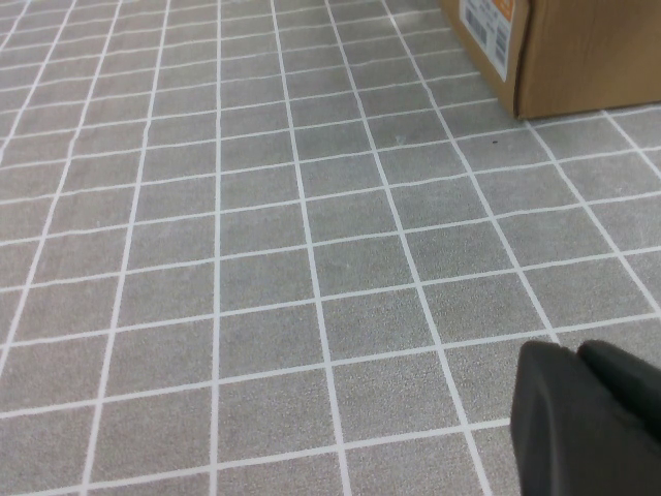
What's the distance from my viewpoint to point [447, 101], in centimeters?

41.8 centimeters.

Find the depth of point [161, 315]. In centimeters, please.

29.8 centimeters.

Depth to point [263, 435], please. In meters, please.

0.246 meters.

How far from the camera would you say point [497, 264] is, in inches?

11.9 inches.

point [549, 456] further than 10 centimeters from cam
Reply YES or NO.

NO.

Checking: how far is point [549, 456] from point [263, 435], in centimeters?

18.6 centimeters.

